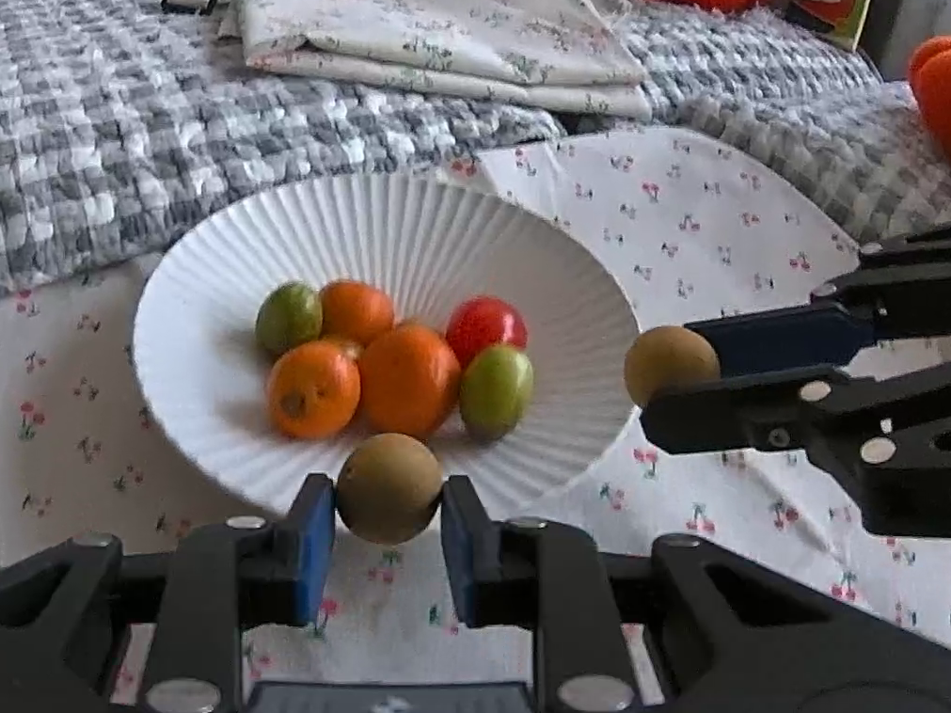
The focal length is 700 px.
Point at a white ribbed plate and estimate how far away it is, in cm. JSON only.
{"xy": [436, 244], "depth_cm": 35.1}
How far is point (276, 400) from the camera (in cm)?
25.2
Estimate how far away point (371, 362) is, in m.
0.27
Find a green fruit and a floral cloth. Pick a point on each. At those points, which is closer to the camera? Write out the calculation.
Green fruit: at (499, 375), depth ≈ 25.5 cm
Floral cloth: at (494, 19), depth ≈ 53.5 cm
Compare the depths: 25.5 < 53.5
Closer to the camera: green fruit
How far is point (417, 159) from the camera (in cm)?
41.6
